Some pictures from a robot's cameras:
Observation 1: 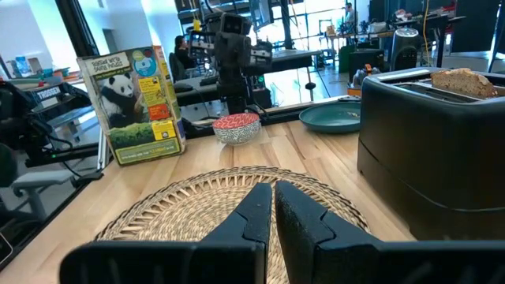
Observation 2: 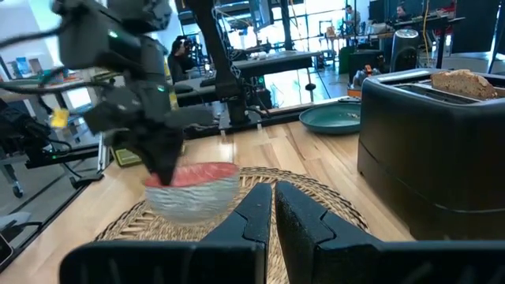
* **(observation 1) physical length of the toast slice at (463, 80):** 7.3 centimetres
